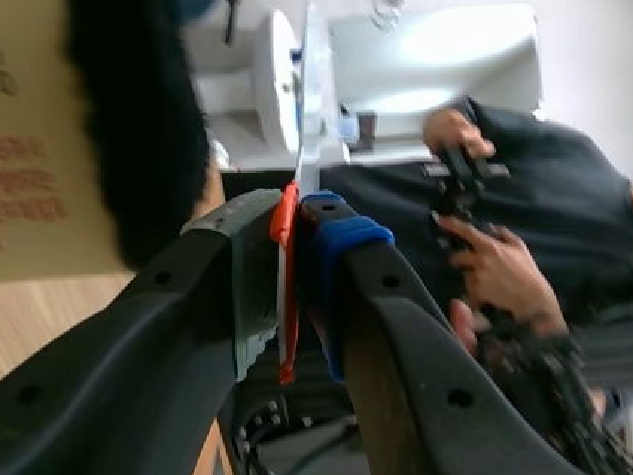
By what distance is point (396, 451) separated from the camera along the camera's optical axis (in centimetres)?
7.0

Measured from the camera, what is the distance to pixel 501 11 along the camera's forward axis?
2407 millimetres

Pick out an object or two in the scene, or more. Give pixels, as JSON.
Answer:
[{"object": "thin white strip", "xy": [310, 99]}]

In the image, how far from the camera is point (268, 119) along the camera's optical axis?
7.399ft

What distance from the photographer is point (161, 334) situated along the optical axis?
3.06 inches

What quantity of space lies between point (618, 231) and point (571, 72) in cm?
172.2

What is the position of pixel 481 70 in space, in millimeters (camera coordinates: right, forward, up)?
(866, 2958, 873)

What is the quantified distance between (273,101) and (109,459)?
2.226 m

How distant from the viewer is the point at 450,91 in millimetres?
3181

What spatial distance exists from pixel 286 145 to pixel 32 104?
7.126 feet

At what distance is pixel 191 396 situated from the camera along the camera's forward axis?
89 millimetres

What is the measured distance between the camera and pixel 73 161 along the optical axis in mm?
144

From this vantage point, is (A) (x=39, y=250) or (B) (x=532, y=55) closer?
(A) (x=39, y=250)

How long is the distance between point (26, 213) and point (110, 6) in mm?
61

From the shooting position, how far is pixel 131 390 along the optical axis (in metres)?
0.072

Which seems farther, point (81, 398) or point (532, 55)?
point (532, 55)

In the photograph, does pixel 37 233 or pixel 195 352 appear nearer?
pixel 195 352

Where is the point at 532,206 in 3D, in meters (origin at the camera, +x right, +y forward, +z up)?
(0.358, 0.945, 0.052)
